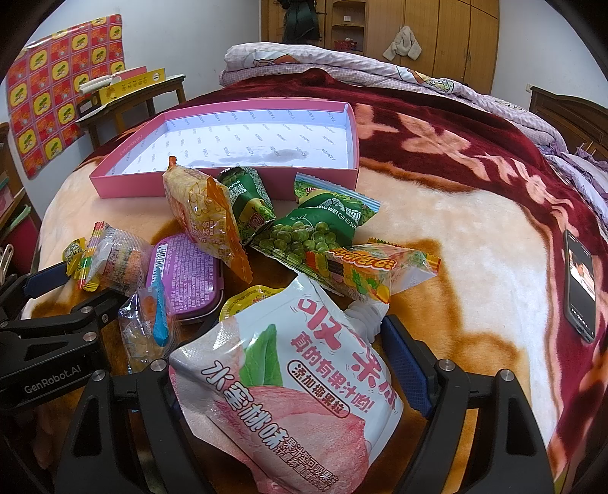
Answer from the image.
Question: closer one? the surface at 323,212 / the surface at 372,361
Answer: That would be the surface at 372,361.

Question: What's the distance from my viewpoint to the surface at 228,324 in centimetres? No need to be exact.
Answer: About 7 cm.

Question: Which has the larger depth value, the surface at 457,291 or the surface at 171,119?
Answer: My answer is the surface at 171,119.

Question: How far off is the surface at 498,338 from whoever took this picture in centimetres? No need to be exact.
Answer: Estimated at 10 cm.

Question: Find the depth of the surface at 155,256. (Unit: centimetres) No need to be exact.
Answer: That's 12 cm.

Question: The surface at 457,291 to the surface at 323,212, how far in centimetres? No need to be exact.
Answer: It comes to 10 cm.

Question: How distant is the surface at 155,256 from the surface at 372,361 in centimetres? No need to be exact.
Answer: approx 13 cm

